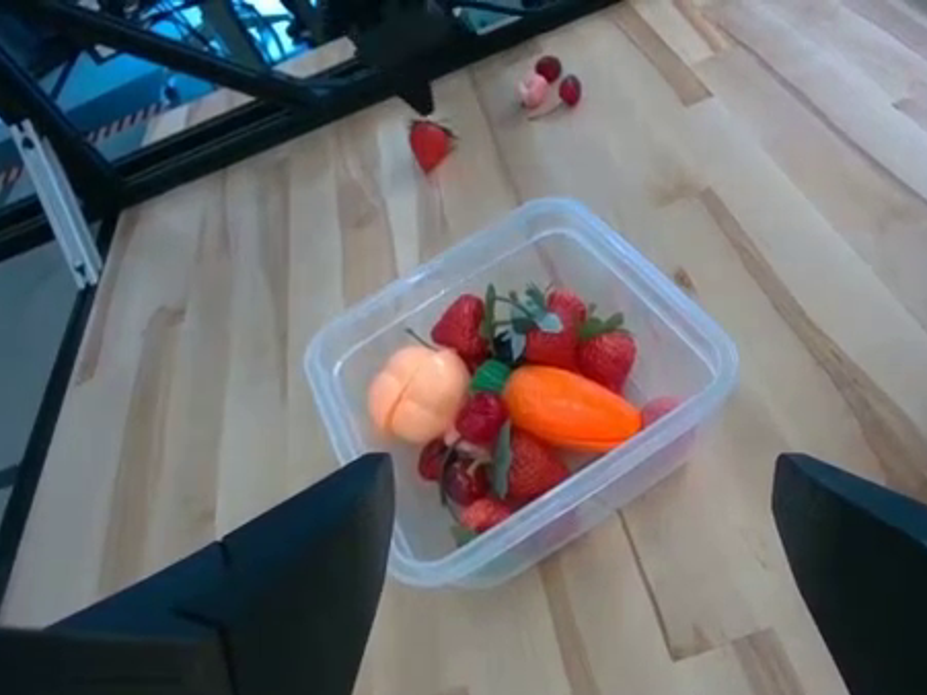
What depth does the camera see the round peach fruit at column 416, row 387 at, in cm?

Approx. 34.1 cm.

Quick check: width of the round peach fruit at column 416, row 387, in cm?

Approx. 5.1 cm.

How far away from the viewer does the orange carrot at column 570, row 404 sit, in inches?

Approx. 12.6 in.

